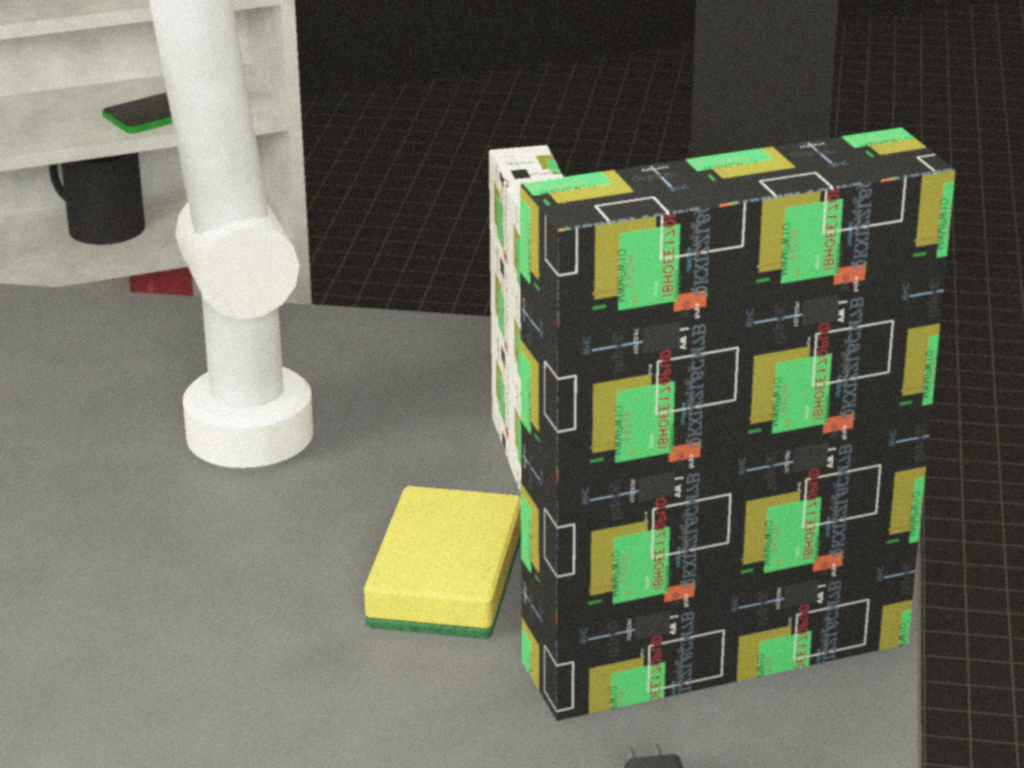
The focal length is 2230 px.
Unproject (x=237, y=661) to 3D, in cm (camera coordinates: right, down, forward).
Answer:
(-14.2, 14.4, 115.7)

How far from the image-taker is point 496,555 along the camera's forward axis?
1195 mm

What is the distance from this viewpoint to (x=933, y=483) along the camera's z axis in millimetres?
2629

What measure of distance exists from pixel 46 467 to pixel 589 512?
41.4 centimetres

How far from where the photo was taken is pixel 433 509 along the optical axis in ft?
4.053

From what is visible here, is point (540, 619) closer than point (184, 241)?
Yes

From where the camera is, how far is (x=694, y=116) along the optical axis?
259.0 cm

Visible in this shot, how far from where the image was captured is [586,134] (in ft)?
11.640

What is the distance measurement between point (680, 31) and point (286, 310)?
248.5 cm

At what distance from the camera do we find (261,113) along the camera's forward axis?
245.9 centimetres

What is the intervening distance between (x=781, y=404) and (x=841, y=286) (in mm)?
64

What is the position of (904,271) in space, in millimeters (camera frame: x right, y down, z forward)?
(185, -53, 1051)

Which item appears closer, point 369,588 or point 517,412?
point 369,588

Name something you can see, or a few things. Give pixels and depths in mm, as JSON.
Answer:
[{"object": "box", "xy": [725, 413], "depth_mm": 1056}]

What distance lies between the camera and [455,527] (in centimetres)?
121.9

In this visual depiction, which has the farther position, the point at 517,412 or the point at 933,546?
the point at 933,546

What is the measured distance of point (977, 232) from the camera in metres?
3.225

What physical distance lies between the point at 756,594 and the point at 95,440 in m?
0.450
